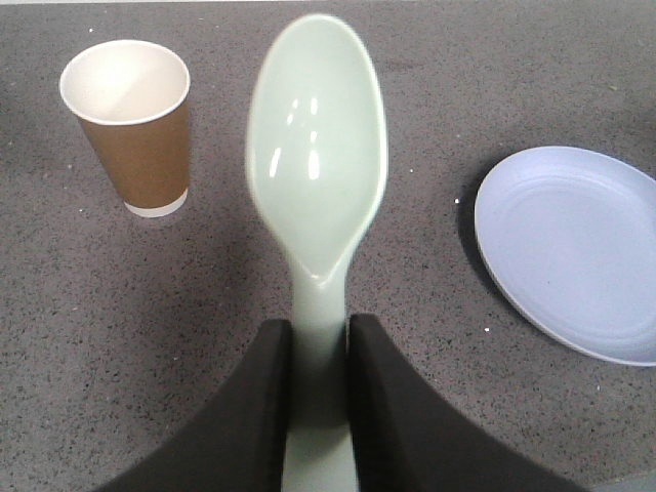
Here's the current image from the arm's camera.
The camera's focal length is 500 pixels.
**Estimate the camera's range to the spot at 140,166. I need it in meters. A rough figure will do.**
0.37 meters

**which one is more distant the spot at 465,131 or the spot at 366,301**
the spot at 465,131

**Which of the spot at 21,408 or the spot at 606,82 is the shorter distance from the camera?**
the spot at 21,408

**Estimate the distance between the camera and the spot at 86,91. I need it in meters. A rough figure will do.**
0.37 meters

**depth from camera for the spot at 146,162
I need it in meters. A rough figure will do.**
0.37 meters

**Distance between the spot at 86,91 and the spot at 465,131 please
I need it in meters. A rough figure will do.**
0.36 meters

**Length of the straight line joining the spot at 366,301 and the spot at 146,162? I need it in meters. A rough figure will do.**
0.20 meters

